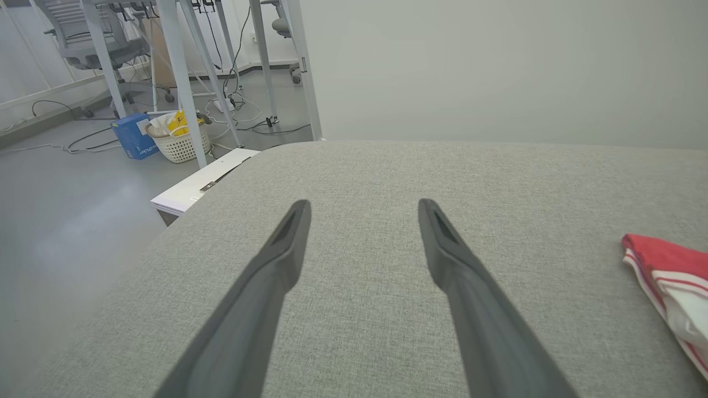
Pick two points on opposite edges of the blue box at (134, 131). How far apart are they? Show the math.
True span ≈ 21.9 cm
Opposite edges: (128, 116), (144, 157)
Span in the image = √((144 − 128)² + (157 − 116)²) = 44 px
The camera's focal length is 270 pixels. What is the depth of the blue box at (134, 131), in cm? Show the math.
Depth = focal length × true span ÷ span in the image = 270 × 21.9 ÷ 44 = 134.4 cm
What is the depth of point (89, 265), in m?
0.900
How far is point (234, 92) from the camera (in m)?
2.340
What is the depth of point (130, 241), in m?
0.976
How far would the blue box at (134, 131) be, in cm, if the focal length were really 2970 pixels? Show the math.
Depth = focal length × true span ÷ span in the image = 2970 × 21.9 ÷ 44 = 1478.2 cm
